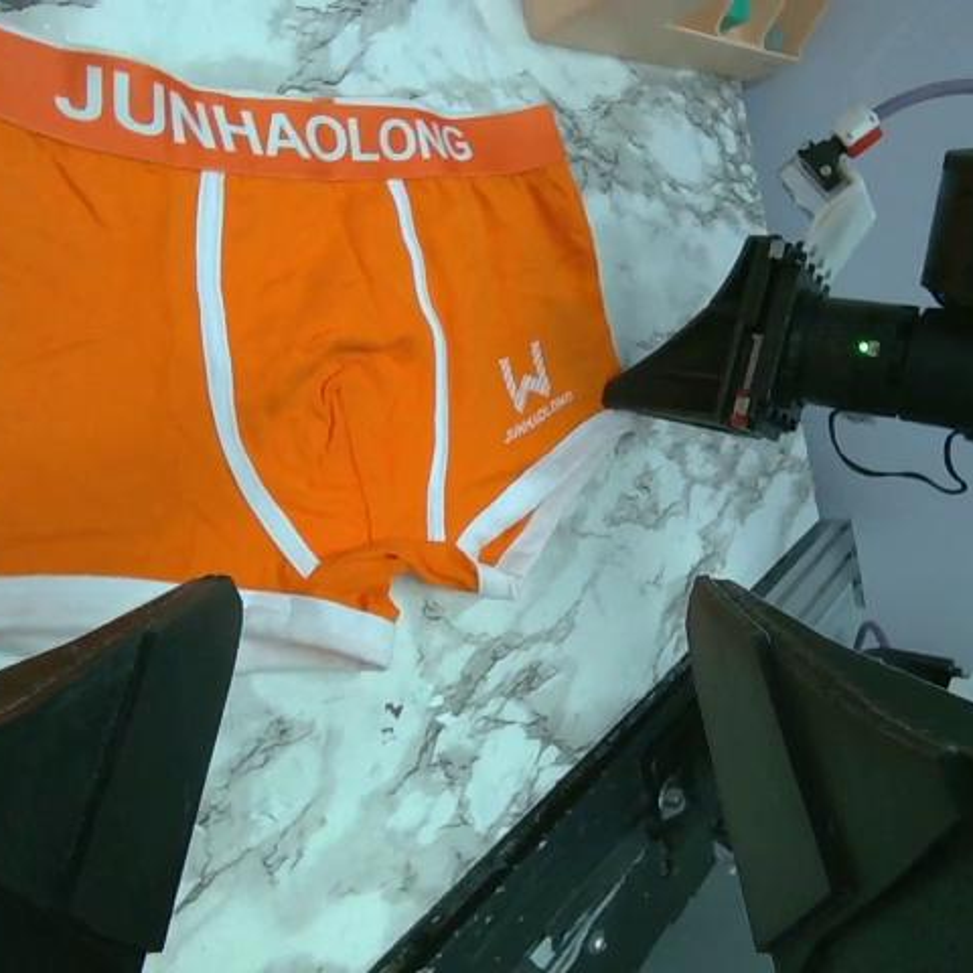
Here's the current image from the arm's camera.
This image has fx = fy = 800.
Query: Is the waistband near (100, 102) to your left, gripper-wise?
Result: Yes.
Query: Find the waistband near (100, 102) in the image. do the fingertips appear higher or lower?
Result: Lower.
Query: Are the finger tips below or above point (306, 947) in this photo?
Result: Above.
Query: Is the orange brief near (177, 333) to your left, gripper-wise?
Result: Yes.
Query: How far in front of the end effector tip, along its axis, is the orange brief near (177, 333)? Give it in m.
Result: 0.138 metres.
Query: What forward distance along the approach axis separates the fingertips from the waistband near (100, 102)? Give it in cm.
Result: 17.9 centimetres.
